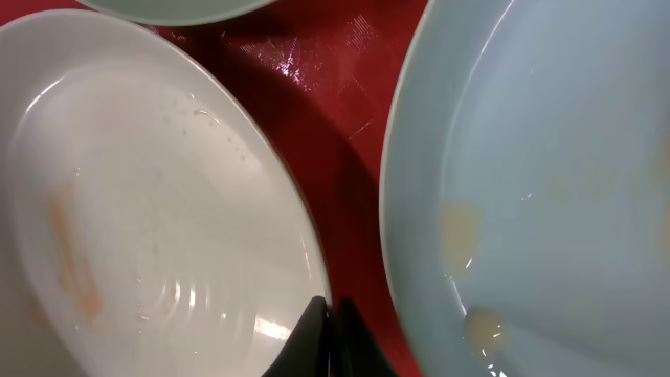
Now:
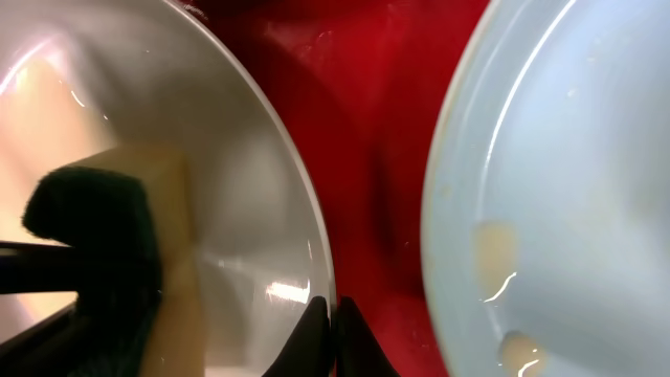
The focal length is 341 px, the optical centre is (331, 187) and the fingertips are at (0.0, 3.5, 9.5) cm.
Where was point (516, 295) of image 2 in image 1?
[479, 270]
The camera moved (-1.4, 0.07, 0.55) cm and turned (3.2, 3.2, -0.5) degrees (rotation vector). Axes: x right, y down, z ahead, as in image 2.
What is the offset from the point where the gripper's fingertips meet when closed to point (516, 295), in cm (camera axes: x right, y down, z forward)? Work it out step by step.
In image 1: (479, 270)
Lens distortion: small
Corrected for the turn = (479, 270) rotated by (-3.2, -3.2, 0.5) degrees = (458, 290)
Parallax in x = 458 - 516 = -58 px
Pixels from centre = 458 - 331 = 127 px
Depth = (focal length * move right - pixels from centre * move ahead) / parallax = (341 * (-1.4) - 127 * 0.55) / (-58) = (-477.4 - 69.85) / (-58) = -547.25 / (-58) = 9.4 cm
Right of the camera = (x - centre x) * depth / focal length = (516 - 331) * 9.4 / 341 = 5.1 cm
Down from the camera = (y - centre y) * depth / focal length = (295 - 187) * 9.4 / 341 = 3.0 cm
From the fingertips = (right, down, depth) - fingertips = (5.1, 3.0, 9.4) - (0.0, 3.5, 9.5) = (5.1, -0.5, -0.1) cm
Between the fingers? no
